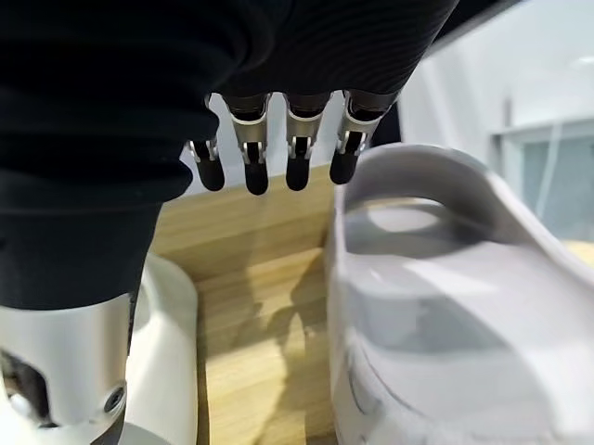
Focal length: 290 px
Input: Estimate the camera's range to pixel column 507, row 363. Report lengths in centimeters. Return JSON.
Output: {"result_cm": 15.8}
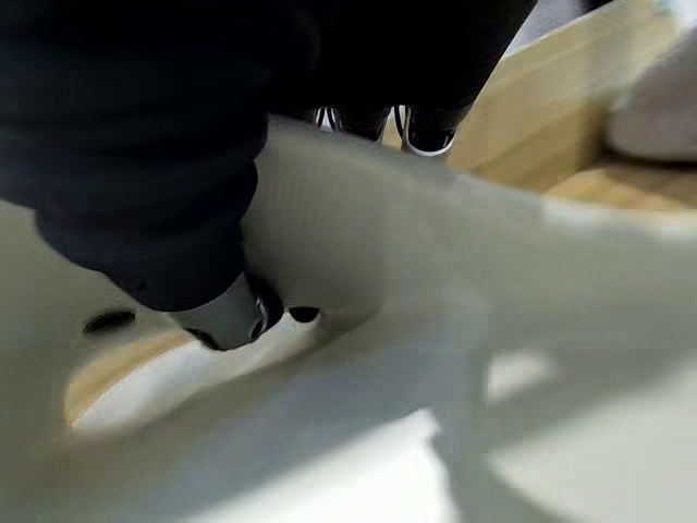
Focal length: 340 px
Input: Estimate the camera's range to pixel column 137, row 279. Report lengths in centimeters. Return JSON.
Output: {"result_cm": 6.7}
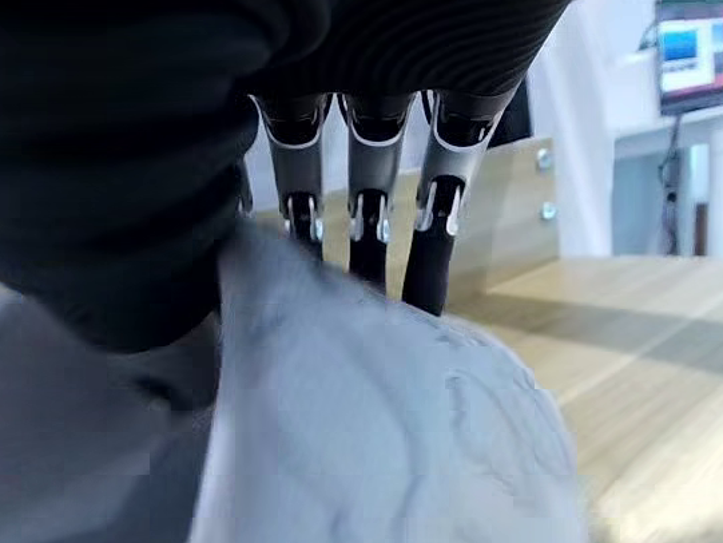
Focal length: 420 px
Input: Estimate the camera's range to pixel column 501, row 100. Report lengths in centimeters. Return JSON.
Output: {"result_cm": 9.7}
